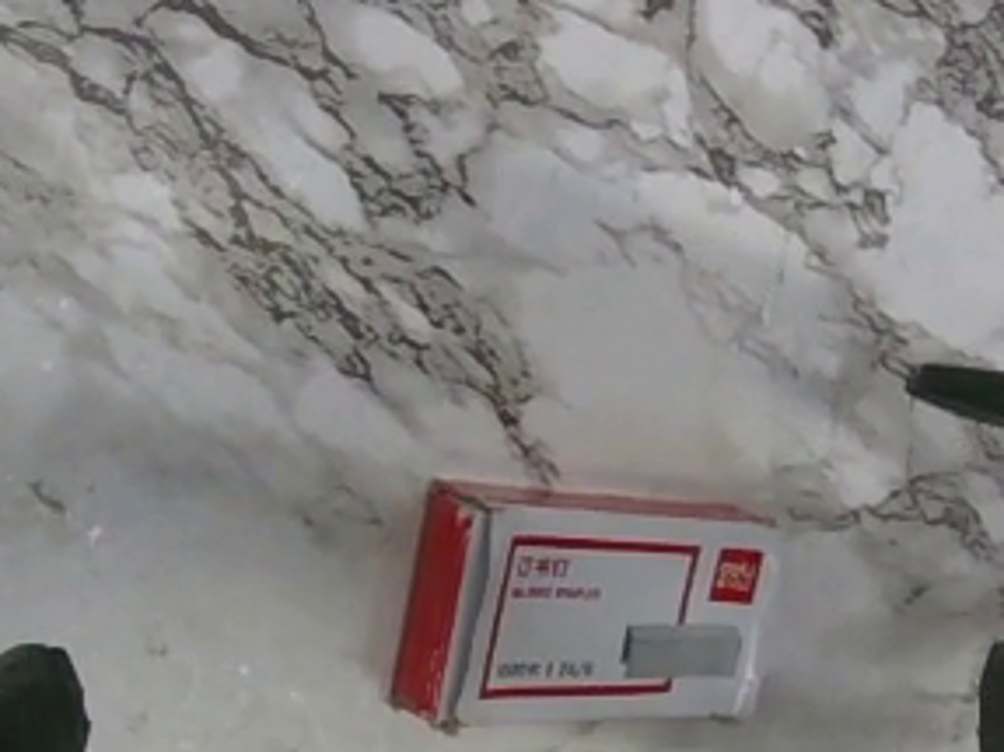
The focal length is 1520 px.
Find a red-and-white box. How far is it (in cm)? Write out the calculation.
Location: (589, 599)
Endpoints: (577, 720), (596, 493)
Size in pixels = sqrt((596 - 577)^2 + (720 - 493)^2) = 228 px
True size: about 3.9 cm
Distance from the camera = focal length * true size / size in pixels = 1520 * 3.9 / 228 = 26.0 cm
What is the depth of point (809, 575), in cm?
30.9
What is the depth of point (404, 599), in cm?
24.7
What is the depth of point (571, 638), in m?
0.251
